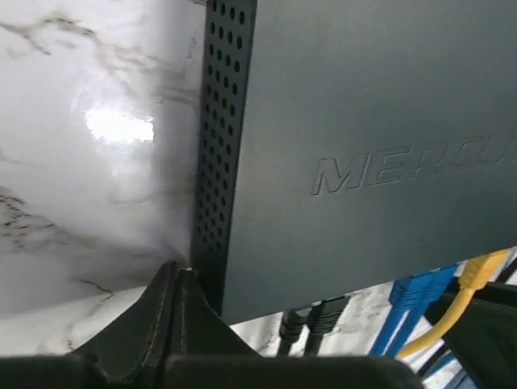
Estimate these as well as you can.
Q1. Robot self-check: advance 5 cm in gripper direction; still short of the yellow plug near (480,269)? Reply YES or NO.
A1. NO.

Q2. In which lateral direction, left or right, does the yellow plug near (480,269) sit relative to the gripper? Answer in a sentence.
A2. Compared with the jaws, the yellow plug near (480,269) is off to the right.

